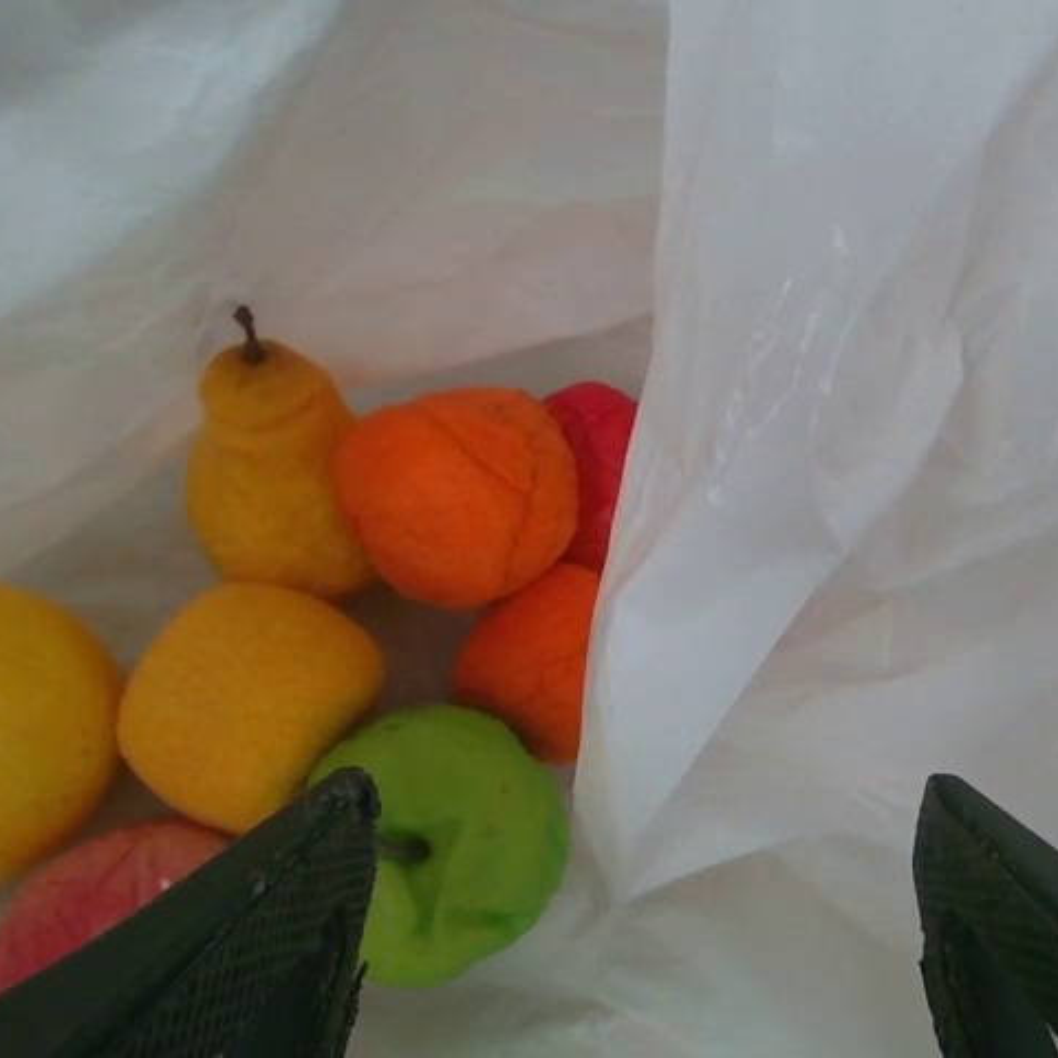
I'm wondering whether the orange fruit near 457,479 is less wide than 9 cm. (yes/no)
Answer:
yes
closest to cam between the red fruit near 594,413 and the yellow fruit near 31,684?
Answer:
the yellow fruit
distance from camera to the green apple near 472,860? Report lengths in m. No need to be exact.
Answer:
0.21 m
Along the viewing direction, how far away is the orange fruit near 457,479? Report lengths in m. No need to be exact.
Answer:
0.22 m
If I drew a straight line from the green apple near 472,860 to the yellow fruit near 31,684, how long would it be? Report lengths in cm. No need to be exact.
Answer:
12 cm
